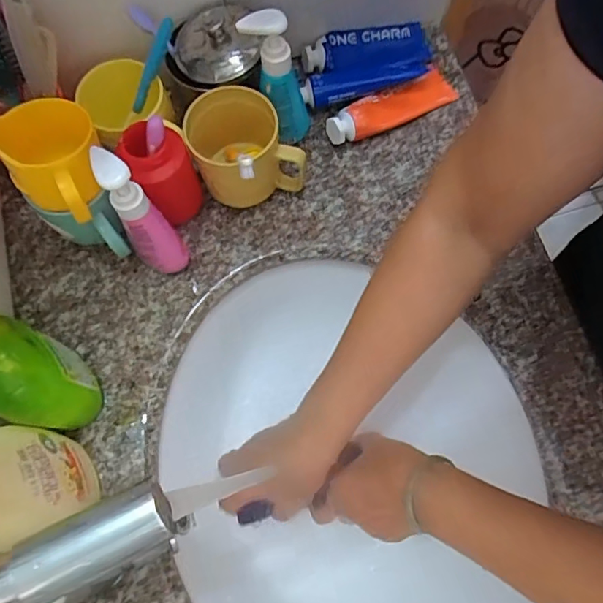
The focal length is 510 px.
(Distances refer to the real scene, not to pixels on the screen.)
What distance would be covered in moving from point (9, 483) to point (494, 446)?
1.383 ft

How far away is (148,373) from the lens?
0.483m

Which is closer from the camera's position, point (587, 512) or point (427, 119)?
point (587, 512)

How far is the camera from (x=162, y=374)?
1.589ft

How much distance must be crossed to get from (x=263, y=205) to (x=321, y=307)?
13.2 cm

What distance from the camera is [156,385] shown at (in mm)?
481

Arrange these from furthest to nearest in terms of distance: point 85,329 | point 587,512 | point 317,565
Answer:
point 317,565 → point 85,329 → point 587,512

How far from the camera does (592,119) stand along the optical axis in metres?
0.249

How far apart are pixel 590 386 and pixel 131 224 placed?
440 millimetres

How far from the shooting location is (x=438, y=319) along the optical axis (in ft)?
1.250

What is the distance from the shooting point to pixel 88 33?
0.500 meters

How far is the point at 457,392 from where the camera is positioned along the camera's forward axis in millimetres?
530

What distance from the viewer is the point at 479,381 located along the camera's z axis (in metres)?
0.525

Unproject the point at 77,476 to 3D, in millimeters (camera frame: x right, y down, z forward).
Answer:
(-182, 142, 411)

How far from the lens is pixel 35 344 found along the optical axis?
40.6cm

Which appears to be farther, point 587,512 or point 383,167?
point 383,167

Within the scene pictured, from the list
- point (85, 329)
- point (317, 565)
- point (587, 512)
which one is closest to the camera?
point (587, 512)

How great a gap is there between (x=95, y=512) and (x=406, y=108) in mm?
496

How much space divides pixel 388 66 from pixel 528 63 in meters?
0.339

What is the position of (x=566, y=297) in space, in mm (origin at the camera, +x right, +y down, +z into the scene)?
(264, -4, 501)

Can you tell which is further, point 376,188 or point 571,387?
point 376,188

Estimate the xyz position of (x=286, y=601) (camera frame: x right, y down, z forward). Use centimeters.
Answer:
(-1.6, 31.0, 52.1)

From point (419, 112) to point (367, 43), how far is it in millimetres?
105
